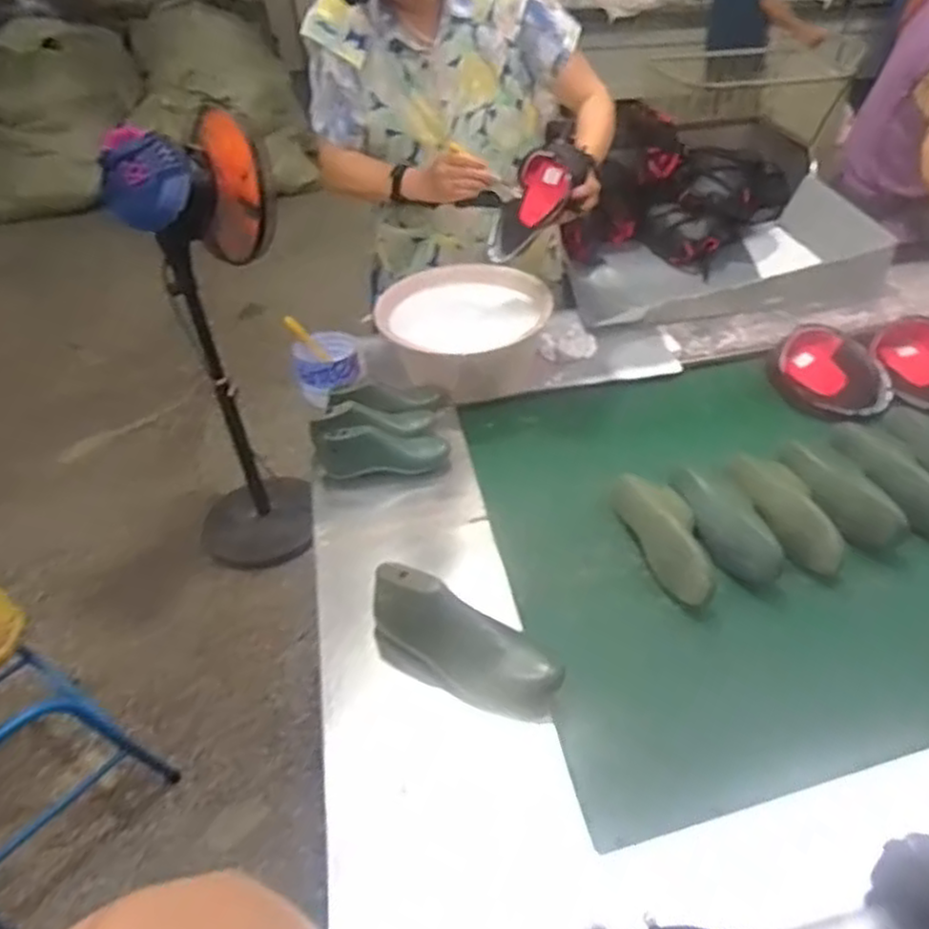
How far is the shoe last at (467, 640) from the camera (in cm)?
84.5
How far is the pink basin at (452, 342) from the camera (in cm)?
138.8
